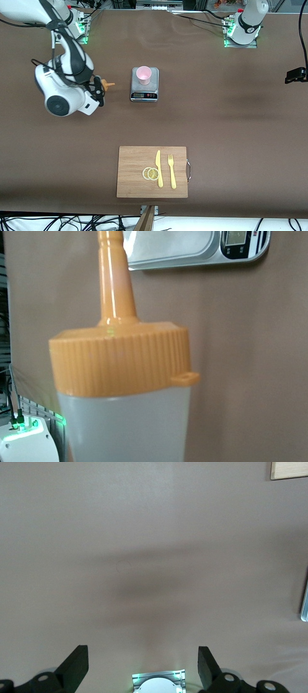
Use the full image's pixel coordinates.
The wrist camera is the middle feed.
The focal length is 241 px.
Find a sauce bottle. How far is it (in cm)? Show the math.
Location: (125, 433)
Opposite edges: (56, 388), (189, 361)
Apparent span = sqrt((189 - 56)^2 + (388 - 361)^2) = 136 px
Real span: about 4.6 cm
Depth = focal length * real span / apparent span = 241 * 4.6 / 136 = 8.2 cm
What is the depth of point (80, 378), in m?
0.07
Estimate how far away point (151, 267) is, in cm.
31.7
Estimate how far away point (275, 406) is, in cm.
26.8
